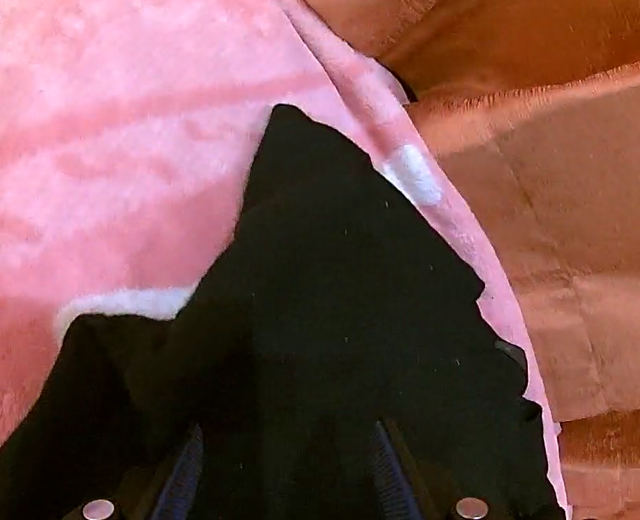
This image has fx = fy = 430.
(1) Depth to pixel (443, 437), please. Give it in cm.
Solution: 20.3 cm
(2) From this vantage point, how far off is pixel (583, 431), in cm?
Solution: 36.5 cm
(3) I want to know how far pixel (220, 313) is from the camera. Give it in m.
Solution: 0.137 m
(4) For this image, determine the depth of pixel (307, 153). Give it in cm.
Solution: 19.8 cm
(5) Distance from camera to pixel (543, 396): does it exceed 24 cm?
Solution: Yes
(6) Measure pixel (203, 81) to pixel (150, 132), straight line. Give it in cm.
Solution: 4.2 cm
